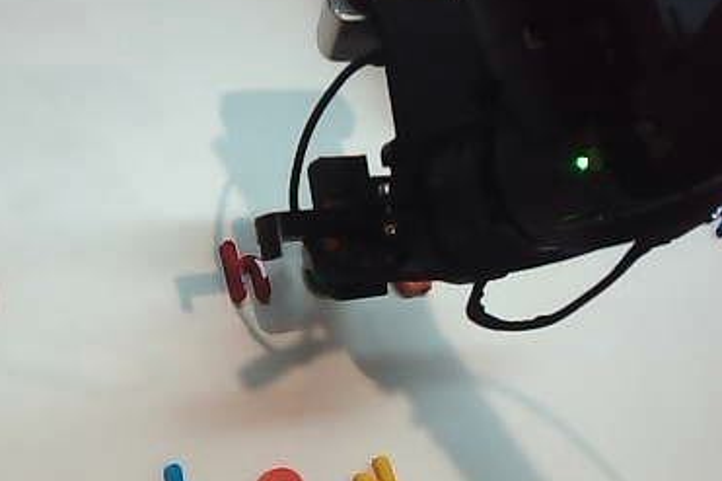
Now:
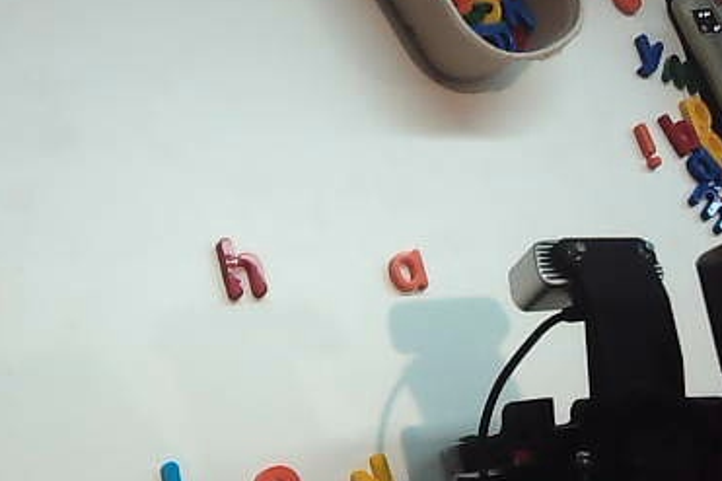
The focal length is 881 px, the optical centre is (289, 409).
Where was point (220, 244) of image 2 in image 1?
[223, 247]
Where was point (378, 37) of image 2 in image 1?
hidden
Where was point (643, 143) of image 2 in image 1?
hidden
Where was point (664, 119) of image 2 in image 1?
hidden
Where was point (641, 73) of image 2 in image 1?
hidden
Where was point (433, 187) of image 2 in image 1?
hidden
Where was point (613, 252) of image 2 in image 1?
moved
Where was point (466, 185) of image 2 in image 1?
hidden
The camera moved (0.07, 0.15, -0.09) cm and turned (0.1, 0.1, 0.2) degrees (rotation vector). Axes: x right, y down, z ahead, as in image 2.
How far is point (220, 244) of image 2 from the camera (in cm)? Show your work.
In image 1: (223, 247)
Lens distortion: small
Corrected for the turn = (223, 247) rotated by (-0.1, -0.1, -0.2) degrees = (221, 249)
Parallax in y = 249 - 244 = 5 px, too small to triangulate
Estimated depth: about 44.3 cm
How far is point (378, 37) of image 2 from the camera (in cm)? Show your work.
In image 1: hidden, so can't triangulate
Estimated depth: about 53.0 cm
